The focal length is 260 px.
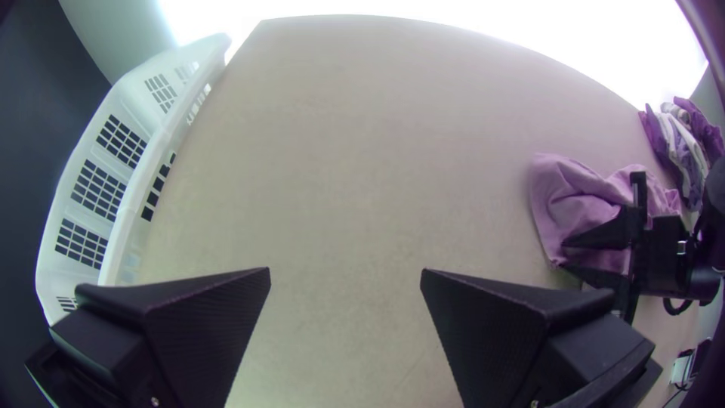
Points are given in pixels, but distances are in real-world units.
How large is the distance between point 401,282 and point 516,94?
1.028 feet

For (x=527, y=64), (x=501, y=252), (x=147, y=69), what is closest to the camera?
(x=501, y=252)

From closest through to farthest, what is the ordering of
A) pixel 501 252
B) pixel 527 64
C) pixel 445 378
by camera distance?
pixel 445 378 → pixel 501 252 → pixel 527 64

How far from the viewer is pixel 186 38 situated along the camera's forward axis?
0.56 metres

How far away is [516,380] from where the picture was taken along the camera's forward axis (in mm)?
45

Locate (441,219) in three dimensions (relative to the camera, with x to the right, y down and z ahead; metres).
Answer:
(0.087, 0.009, 0.222)

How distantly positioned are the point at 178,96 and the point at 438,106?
333mm

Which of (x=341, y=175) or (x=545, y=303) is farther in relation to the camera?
(x=341, y=175)

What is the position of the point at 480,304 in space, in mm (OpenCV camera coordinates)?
(40, 28, 66)

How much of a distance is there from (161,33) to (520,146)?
37.96 inches

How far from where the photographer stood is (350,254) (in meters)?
0.21

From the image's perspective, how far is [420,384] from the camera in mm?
167

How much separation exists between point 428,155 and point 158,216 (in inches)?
11.73

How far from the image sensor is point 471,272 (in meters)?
0.20

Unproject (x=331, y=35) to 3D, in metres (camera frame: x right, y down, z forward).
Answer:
(-0.020, -0.280, 0.353)

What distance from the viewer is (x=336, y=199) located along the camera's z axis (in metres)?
0.23

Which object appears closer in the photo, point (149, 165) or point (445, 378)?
point (445, 378)

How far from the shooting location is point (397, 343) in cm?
18.3

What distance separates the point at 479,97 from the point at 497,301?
0.31 meters

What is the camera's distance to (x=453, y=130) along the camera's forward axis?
262mm

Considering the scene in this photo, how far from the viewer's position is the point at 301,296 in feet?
0.66

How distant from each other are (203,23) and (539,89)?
32.19 inches

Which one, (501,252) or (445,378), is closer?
(445,378)
